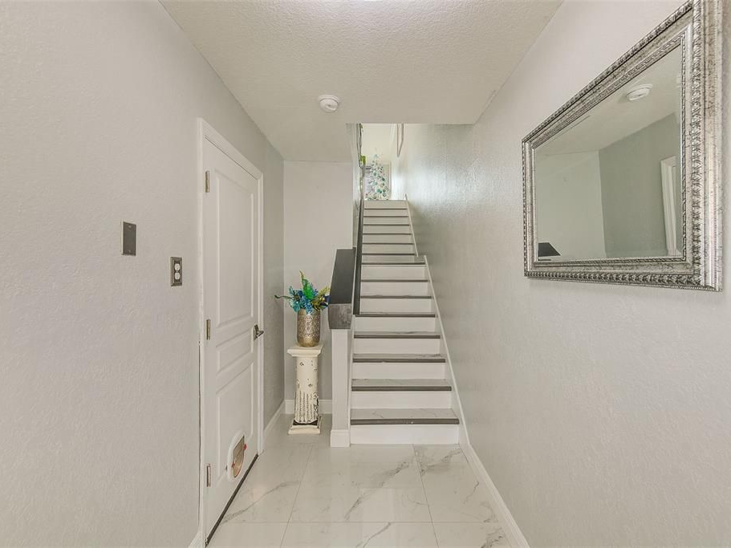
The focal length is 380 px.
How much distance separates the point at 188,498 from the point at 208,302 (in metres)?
0.82

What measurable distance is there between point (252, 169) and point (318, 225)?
3.65 ft

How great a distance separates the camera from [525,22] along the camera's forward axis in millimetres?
1412

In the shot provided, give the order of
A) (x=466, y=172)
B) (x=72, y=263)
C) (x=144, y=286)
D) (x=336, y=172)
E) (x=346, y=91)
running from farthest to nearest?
(x=336, y=172), (x=466, y=172), (x=346, y=91), (x=144, y=286), (x=72, y=263)

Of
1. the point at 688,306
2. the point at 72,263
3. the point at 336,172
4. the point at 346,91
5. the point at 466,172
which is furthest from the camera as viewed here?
the point at 336,172

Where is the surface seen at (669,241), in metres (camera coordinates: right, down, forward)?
(0.67, -0.07, 0.83)

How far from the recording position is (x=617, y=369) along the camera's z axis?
1.05 m

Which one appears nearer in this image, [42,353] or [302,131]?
[42,353]

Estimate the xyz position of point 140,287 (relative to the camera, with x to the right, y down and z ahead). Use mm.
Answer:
(-731, 44, 1252)

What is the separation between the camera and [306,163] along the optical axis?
11.4ft

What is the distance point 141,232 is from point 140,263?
10 cm

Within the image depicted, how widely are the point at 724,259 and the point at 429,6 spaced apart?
1.18 meters

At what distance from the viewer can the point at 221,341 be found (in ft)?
6.36

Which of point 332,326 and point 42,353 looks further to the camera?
point 332,326

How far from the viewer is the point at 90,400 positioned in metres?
1.03

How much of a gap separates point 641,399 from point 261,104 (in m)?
2.15

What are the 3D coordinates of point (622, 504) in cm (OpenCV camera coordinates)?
(71, 64, 105)

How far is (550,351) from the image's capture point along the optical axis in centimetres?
143

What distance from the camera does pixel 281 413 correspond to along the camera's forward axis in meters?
3.34

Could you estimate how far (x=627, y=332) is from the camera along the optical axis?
997mm

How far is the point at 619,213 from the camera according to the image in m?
1.01

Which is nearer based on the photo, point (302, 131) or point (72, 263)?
point (72, 263)

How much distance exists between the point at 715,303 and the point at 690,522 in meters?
0.50
